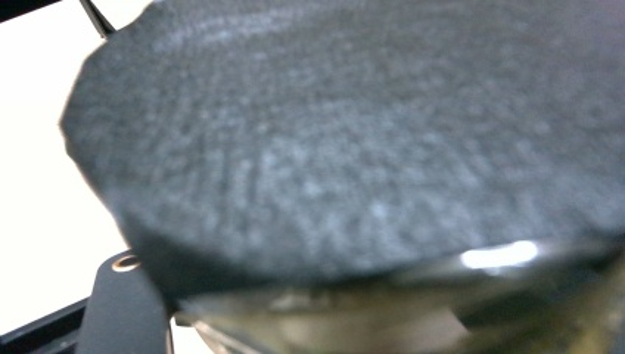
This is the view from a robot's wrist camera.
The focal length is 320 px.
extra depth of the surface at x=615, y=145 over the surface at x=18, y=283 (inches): 1.2
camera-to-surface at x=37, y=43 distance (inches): 13.1
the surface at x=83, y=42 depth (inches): 12.7
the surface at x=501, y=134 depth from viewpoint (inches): 7.1
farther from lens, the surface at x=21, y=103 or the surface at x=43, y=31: surface at x=43, y=31
